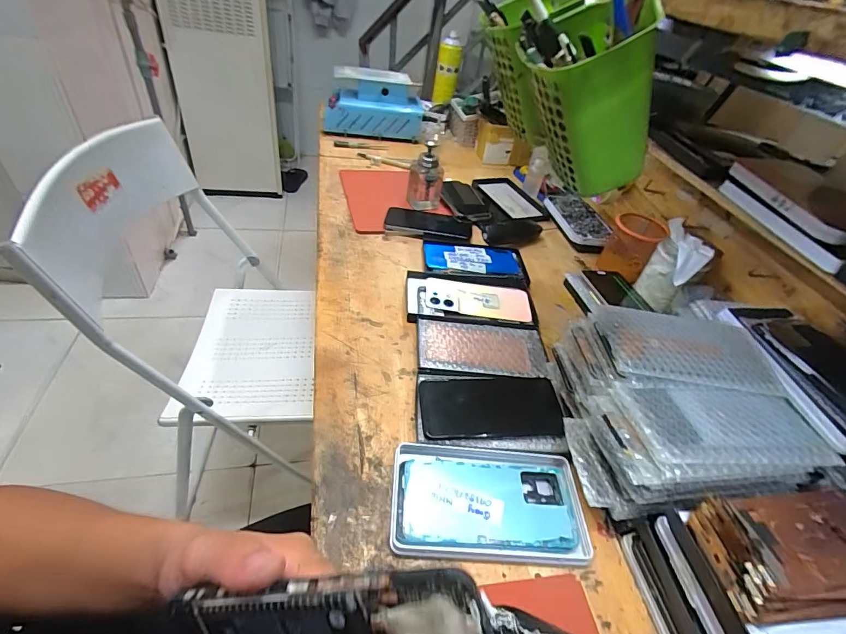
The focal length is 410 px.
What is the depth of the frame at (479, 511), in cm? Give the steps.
Opposite edges: (390, 511), (586, 525)
Actual size parallel to the image plane ≈ 19.1 cm
Apparent size = sqrt((586 - 390)^2 + (525 - 511)^2) = 196 px
Depth = focal length * actual size / apparent size = 410 * 19.1 / 196 = 40.0 cm
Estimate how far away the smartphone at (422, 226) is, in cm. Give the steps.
Opposite edges: (384, 219), (472, 232)
Actual size parallel to the image plane ≈ 16.4 cm
Apparent size = sqrt((472 - 384)^2 + (232 - 219)^2) = 89 px
Depth = focal length * actual size / apparent size = 410 * 16.4 / 89 = 75.6 cm
